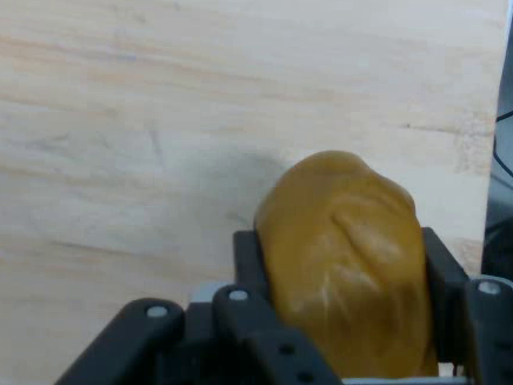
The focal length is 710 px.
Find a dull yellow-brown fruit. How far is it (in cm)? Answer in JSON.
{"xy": [338, 227], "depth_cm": 17.5}
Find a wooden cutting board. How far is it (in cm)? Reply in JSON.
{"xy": [84, 86], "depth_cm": 26.7}
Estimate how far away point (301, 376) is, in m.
0.11
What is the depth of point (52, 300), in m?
0.26
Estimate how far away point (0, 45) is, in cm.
26.8
